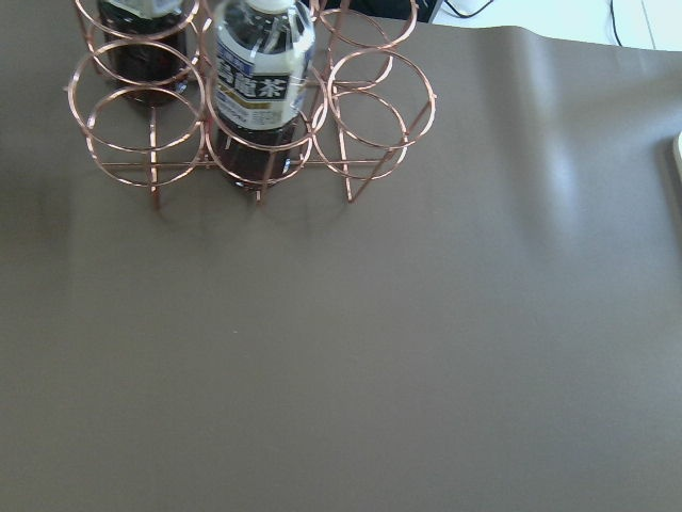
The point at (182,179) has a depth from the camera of 45 cm.
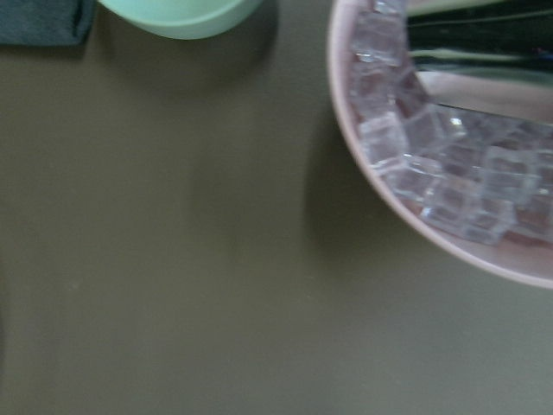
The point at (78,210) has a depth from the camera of 29 cm.
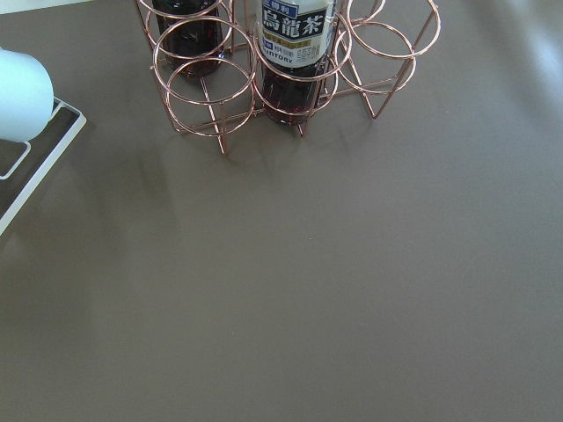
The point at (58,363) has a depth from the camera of 38 cm.
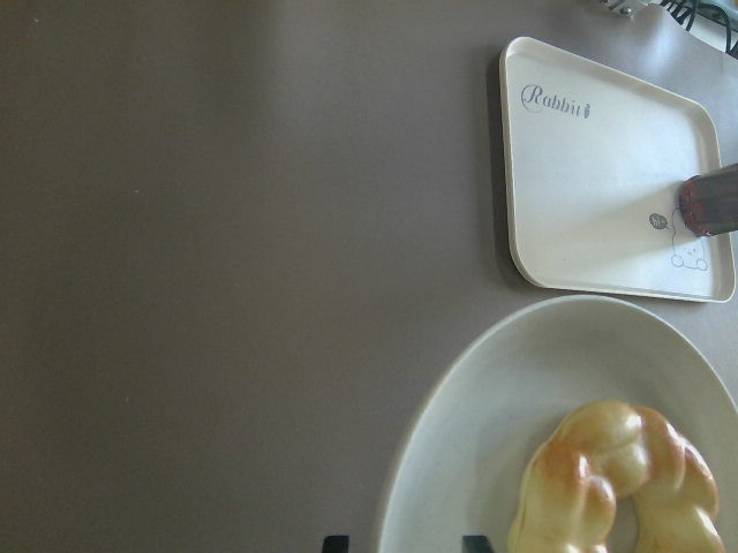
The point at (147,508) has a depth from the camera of 28 cm.
